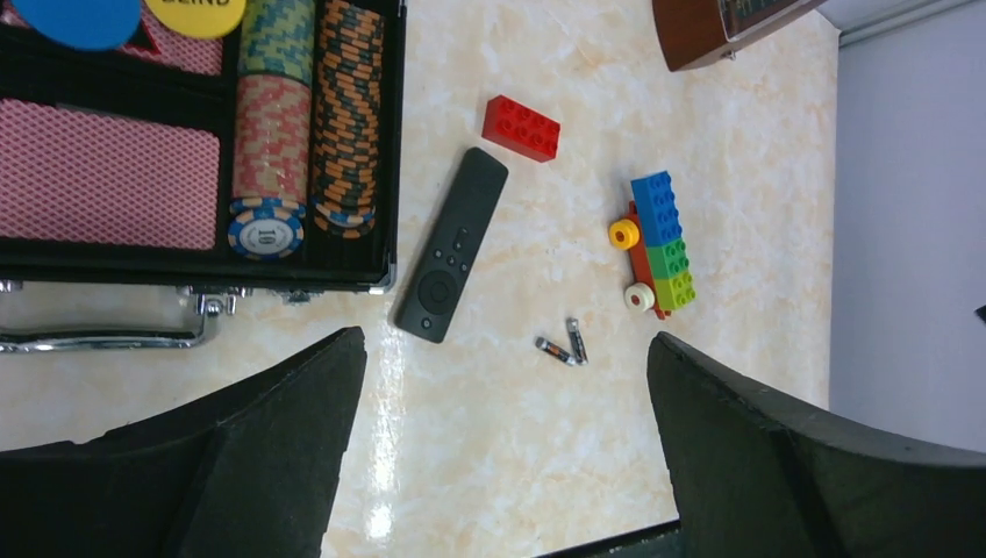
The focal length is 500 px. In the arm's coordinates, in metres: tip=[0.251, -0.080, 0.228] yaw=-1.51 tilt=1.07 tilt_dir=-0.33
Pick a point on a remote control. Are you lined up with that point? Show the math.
Remote control: at (447, 258)
Where the gripper would land if lowered vertically: (311, 328)
Offset right in the image ≈ 0.091 m
Offset up in the image ≈ 0.051 m
Image right, in the arm's axes = (cos(yaw), sin(yaw)) = (cos(-1.51), sin(-1.51)) = (0.061, -0.998)
Image up, in the arm's axes = (-sin(yaw), cos(yaw)) = (0.998, 0.061)
Move = offset right × image right + offset up × image up = 0.091 × (0.061, -0.998) + 0.051 × (0.998, 0.061) = (0.056, -0.088) m
New position = tip + move = (0.251, -0.080) + (0.056, -0.088) = (0.307, -0.168) m
Length of the move = √(0.056² + (-0.088)²) = 0.104 m
Lined up (within 0.02 m)? 0.104 ≥ 0.02, so no
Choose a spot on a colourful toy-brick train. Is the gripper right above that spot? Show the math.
Colourful toy-brick train: at (662, 291)
Where the gripper would land if lowered vertically: (311, 328)
Offset right in the image ≈ 0.310 m
Offset up in the image ≈ 0.032 m
Image right, in the arm's axes = (cos(yaw), sin(yaw)) = (cos(-1.51), sin(-1.51)) = (0.061, -0.998)
Image up, in the arm's axes = (-sin(yaw), cos(yaw)) = (0.998, 0.061)
Move = offset right × image right + offset up × image up = 0.310 × (0.061, -0.998) + 0.032 × (0.998, 0.061) = (0.051, -0.307) m
New position = tip + move = (0.251, -0.080) + (0.051, -0.307) = (0.302, -0.387) m
Length of the move = √(0.051² + (-0.307)²) = 0.311 m
Lined up (within 0.02 m)? 0.311 ≥ 0.02, so no
